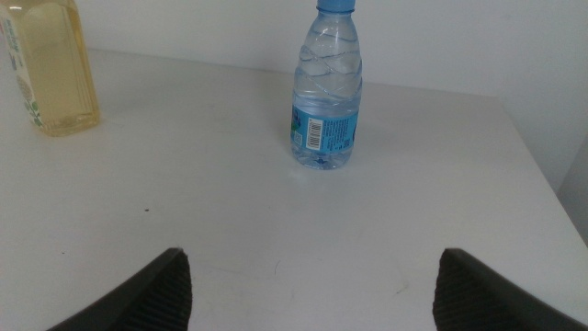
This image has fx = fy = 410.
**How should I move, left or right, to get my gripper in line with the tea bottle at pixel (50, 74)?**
It's left for the tea bottle at pixel (50, 74).

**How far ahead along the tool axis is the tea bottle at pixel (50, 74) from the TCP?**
31 centimeters along the approach axis.

